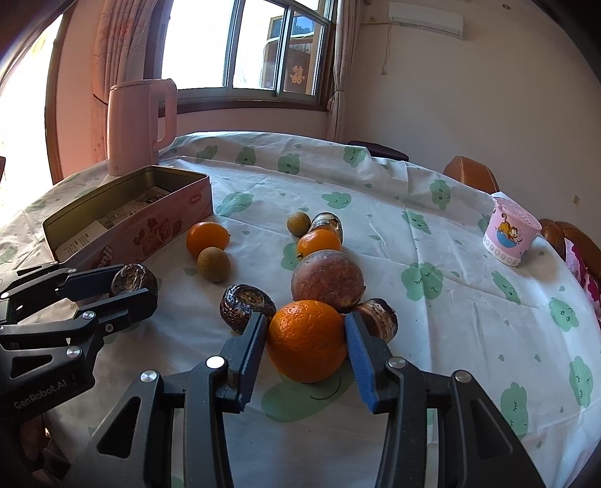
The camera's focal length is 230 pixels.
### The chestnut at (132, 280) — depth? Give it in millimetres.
Roughly 119 millimetres.

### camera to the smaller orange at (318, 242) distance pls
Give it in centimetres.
19.2 centimetres or so.

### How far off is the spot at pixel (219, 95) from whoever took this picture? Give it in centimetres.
Close to 114.9 centimetres.

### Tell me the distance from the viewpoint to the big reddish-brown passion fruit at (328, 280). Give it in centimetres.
It's about 14.1 centimetres away.

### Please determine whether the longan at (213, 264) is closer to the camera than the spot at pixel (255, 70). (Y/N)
Y

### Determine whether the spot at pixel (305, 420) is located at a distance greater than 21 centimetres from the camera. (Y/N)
N

